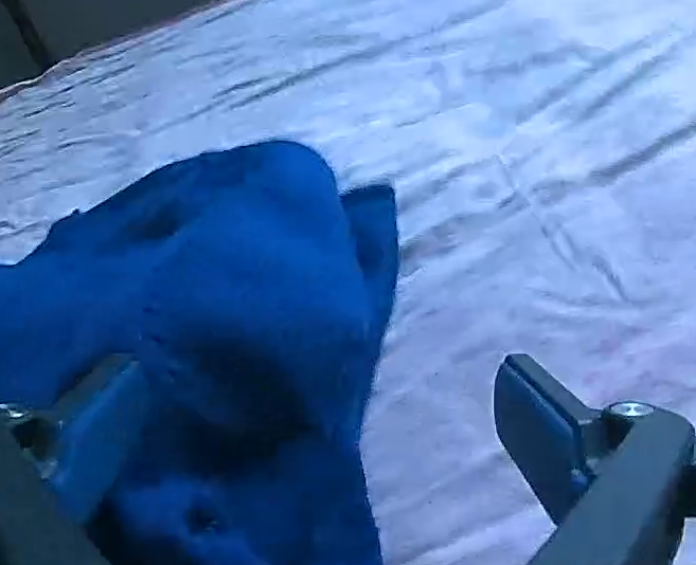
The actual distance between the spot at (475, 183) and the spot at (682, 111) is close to 8.1 centimetres.
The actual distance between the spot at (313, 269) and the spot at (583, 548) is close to 13.5 centimetres.
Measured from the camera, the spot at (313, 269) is 19.6 centimetres away.
